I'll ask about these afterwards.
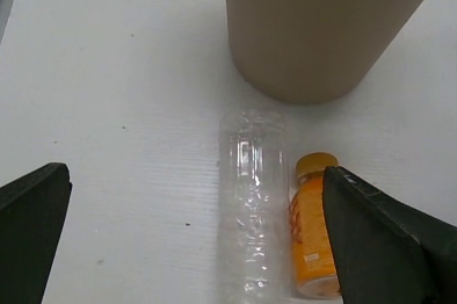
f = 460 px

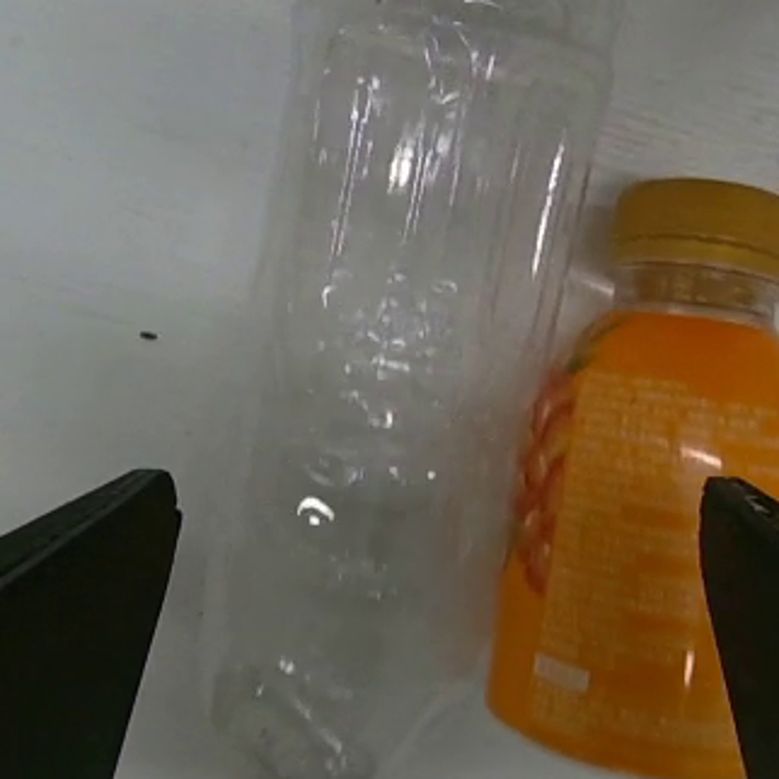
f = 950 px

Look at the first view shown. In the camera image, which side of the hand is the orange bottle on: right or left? right
